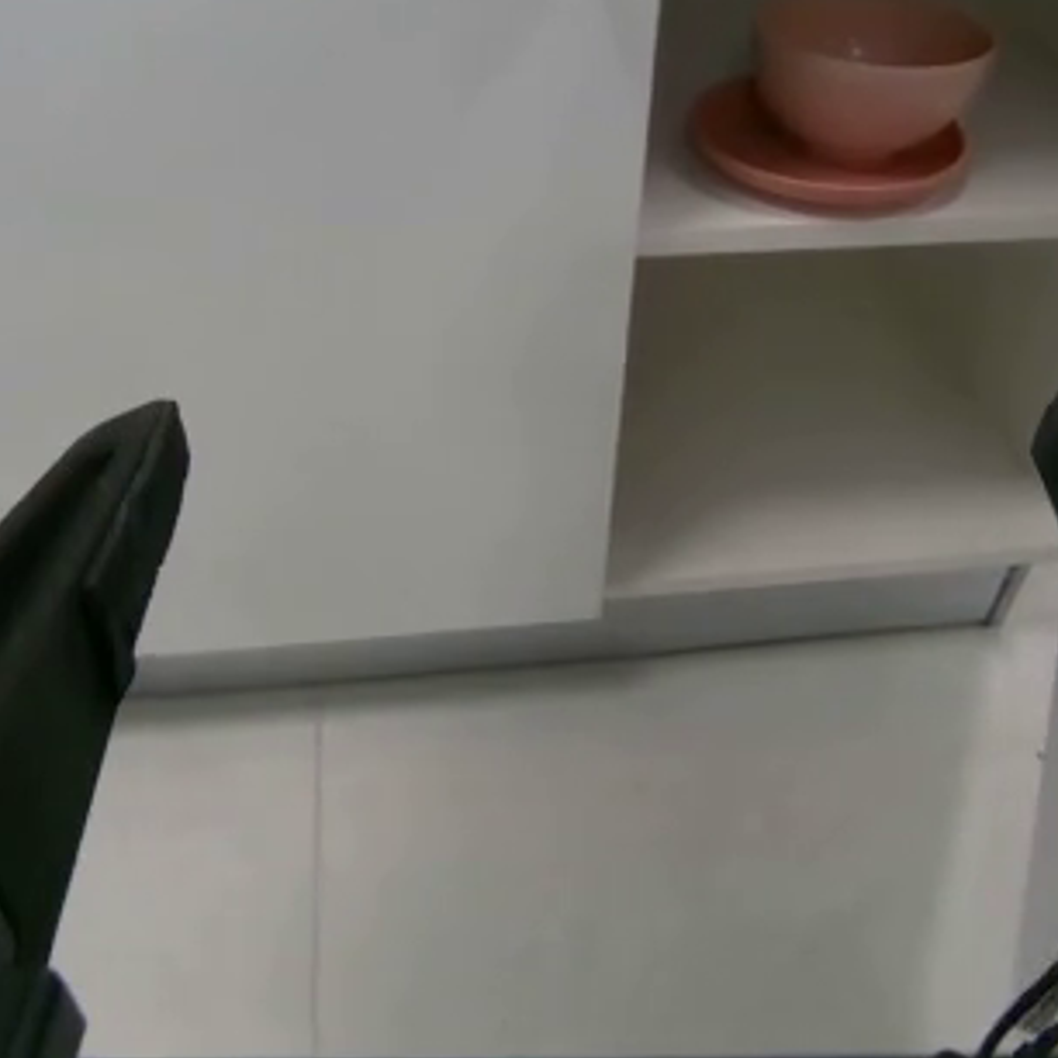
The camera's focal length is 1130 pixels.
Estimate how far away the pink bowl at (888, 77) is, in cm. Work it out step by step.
Real span: about 12.9 cm
Edge pixels: (758, 77), (983, 77)
Span in the image = 983 - 758 = 225 px
Depth = focal length * real span / span in the image = 1130 * 12.9 / 225 = 64.8 cm
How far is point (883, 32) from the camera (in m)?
0.736
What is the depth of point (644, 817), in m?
0.817
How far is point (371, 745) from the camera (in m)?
0.851
